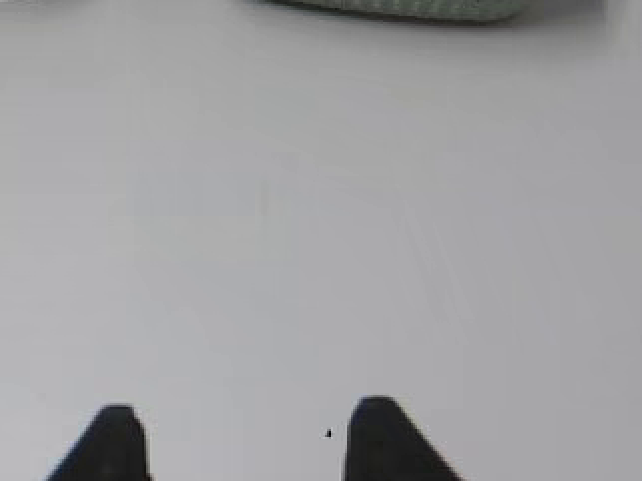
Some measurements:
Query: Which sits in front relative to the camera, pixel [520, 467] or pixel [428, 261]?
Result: That's pixel [520, 467].
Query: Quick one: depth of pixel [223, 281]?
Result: Looks like 16.2 in.
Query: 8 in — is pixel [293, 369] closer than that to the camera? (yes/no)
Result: No.
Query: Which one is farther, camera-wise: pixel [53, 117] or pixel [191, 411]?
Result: Probably pixel [53, 117].
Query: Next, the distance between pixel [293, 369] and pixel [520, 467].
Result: It's about 3.6 in.
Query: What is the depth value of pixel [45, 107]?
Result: Somewhere near 18.6 in.
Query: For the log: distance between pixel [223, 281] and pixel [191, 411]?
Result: Roughly 2.5 in in a straight line.
